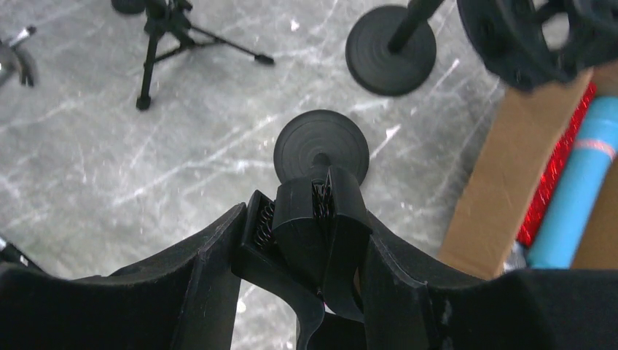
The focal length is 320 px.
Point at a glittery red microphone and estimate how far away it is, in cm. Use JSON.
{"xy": [557, 163], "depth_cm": 31.8}
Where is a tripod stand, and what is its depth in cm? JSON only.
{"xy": [168, 21], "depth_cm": 29.6}
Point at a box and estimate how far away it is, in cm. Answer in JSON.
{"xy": [533, 118], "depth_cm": 28.5}
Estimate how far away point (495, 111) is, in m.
0.396
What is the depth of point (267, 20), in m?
0.386
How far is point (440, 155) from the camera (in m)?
0.396
